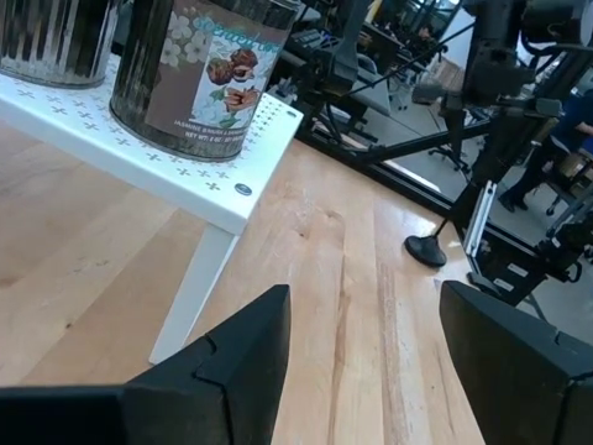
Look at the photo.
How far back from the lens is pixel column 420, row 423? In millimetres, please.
320
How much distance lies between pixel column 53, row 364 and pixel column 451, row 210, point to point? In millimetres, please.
694
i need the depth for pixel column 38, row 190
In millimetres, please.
346
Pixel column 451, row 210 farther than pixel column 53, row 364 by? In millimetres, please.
524
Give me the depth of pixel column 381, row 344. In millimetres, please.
379
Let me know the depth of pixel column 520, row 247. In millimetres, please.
773
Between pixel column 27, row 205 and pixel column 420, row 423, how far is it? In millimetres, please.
360
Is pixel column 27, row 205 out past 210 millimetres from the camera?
yes
